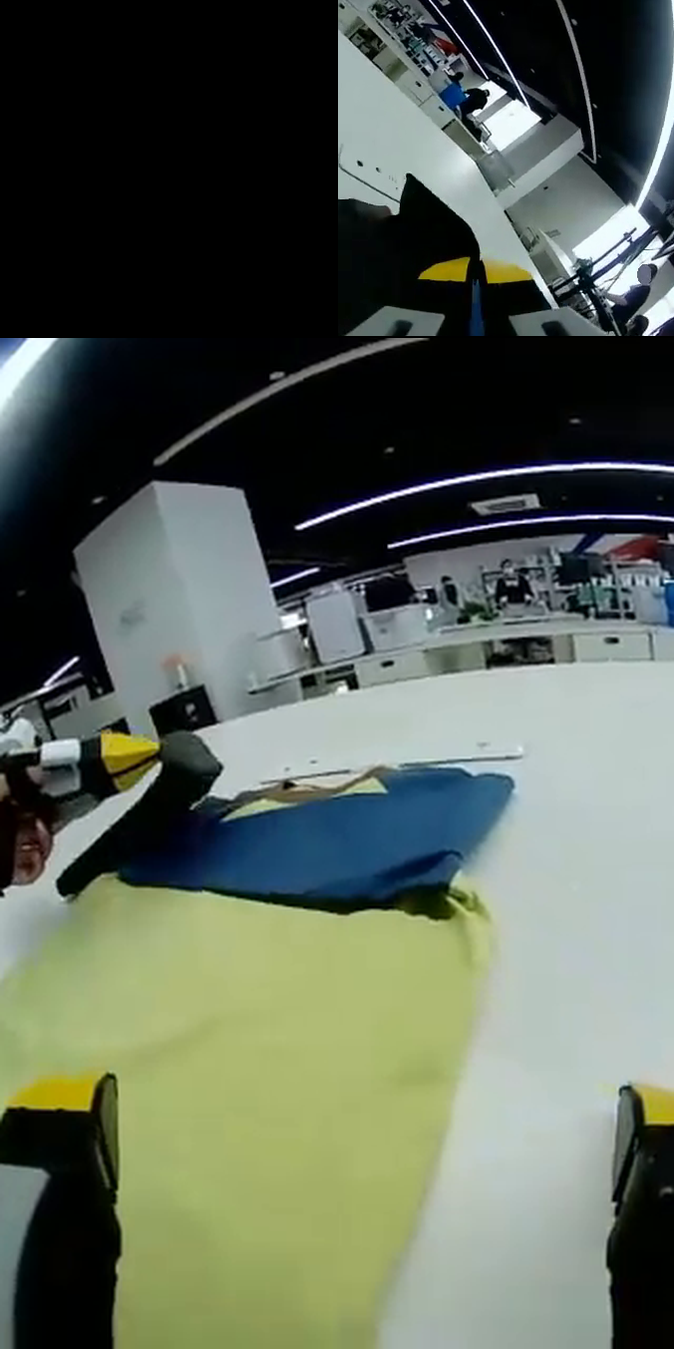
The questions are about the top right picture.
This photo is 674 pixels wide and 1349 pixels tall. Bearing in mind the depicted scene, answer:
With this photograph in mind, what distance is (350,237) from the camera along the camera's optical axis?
0.443 feet

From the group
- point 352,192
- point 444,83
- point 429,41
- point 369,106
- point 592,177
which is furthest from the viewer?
point 592,177

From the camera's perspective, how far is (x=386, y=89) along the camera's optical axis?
0.543m

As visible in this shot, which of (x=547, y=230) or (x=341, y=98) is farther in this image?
(x=547, y=230)

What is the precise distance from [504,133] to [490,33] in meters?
2.581

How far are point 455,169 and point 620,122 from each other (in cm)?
320.3

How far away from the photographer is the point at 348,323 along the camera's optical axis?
0.268 ft

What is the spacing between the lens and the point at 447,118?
7.261 feet

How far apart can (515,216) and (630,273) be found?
2.973m

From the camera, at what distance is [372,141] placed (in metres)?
0.290

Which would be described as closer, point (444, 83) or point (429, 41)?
point (444, 83)

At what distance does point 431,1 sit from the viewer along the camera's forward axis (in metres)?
3.909

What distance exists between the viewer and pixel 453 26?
4.707 metres

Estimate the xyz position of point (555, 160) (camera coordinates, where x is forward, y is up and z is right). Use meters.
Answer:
(4.316, 0.146, 1.045)

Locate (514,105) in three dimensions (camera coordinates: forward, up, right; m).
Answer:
(5.795, 1.773, 0.257)

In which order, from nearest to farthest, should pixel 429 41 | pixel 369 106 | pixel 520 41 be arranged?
1. pixel 369 106
2. pixel 520 41
3. pixel 429 41

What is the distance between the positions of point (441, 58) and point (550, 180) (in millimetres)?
4503

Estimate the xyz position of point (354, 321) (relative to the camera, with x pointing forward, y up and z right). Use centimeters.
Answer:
(8.7, -10.9, -10.0)

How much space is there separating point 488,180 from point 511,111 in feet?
11.510

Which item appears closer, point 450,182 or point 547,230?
point 450,182

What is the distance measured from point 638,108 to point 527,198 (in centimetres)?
329.0

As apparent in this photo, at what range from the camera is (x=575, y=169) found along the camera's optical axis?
4.981m

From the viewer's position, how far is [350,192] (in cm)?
18.0
